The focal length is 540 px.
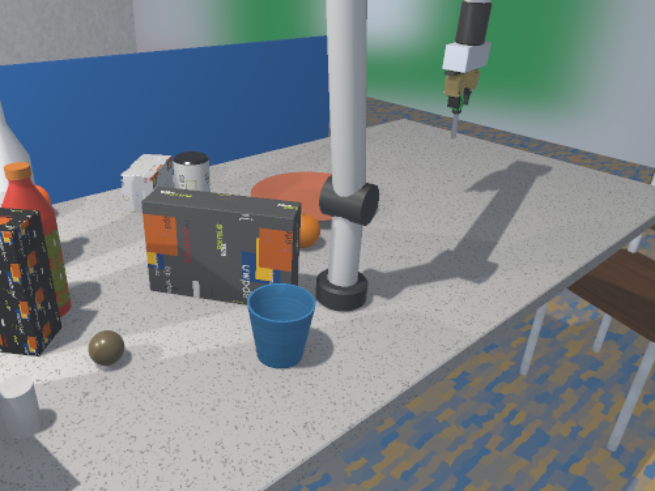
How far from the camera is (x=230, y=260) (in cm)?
74.9

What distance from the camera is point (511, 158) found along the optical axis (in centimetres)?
145.0

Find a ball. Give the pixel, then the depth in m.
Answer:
(106, 348), 0.623 m

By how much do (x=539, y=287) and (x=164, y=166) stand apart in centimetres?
71.7

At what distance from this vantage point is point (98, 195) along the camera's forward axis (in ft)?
3.584

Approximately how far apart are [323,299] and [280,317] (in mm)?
98

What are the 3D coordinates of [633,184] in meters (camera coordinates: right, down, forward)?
(0.698, -0.141, 1.324)

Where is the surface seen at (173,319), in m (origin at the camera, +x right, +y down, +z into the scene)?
(-0.216, 0.103, 0.738)

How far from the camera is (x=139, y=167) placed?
1.034 m

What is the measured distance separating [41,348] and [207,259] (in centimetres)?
24.1

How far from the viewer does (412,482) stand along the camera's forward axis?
1.675 m

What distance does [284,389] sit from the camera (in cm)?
63.7

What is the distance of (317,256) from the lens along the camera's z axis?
92.4cm

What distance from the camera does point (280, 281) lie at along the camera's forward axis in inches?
29.65
